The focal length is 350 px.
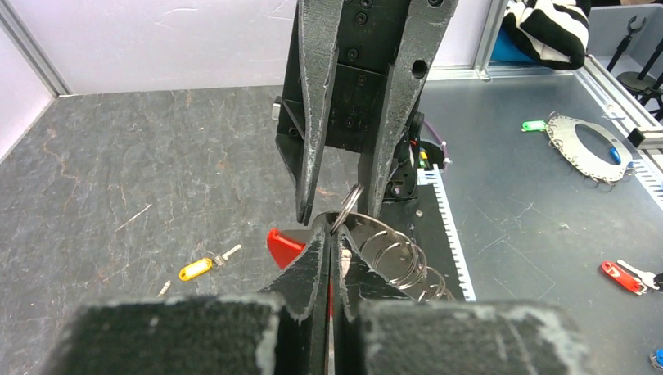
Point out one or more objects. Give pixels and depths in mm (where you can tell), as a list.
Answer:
- yellow cap [197,269]: 513 mm
- keyring [285,246]
- small split ring [349,202]

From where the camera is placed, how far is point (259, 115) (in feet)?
2.473

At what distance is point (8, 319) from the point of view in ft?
1.580

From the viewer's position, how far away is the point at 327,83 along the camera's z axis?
0.525 feet

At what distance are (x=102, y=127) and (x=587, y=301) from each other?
0.919 m

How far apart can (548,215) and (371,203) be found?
0.520 metres

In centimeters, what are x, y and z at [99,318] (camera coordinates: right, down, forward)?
(-2.2, 1.2, 3.3)

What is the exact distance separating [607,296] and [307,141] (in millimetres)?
520

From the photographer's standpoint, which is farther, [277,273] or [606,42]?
[606,42]

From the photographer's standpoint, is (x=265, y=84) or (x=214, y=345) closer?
(x=214, y=345)

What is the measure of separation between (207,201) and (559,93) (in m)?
0.764

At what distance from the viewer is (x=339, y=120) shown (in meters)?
0.209

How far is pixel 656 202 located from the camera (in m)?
0.565

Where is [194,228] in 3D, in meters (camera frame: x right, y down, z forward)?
(-0.220, 0.065, 0.569)

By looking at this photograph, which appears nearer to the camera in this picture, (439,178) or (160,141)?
(439,178)

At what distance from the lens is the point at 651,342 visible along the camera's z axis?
0.428m

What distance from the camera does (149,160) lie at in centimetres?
67.6

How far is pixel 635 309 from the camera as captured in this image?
17.88 inches
